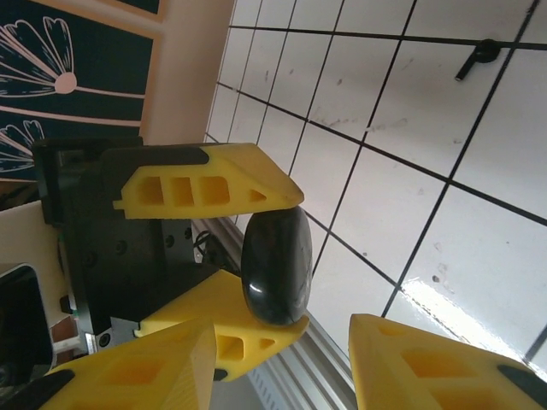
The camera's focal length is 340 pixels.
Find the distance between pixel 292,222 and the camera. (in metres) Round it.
roughly 0.11 metres
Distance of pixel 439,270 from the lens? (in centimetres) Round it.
roughly 26 centimetres
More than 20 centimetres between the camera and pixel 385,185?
yes
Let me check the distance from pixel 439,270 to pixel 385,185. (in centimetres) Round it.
roughly 9 centimetres
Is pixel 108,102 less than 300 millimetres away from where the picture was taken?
no
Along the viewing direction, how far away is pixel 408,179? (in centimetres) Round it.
roughly 29 centimetres
